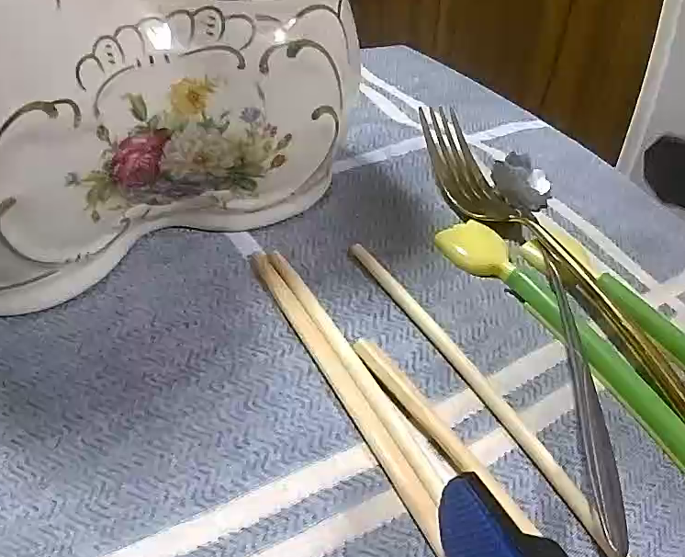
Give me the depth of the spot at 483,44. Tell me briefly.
The spot at 483,44 sits about 49.6 cm away.

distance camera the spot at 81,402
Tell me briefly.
13.9 cm.

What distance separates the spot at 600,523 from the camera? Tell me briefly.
It's about 12.4 cm away.

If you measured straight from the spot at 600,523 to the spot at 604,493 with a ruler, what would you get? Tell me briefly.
It's about 1.3 cm.

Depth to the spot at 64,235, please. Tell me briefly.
14.6 cm from the camera.

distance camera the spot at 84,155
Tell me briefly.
It's 13.4 cm away.

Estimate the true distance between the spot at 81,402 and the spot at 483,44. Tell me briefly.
Best guess: 48.6 cm.

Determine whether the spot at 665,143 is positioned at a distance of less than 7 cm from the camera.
No

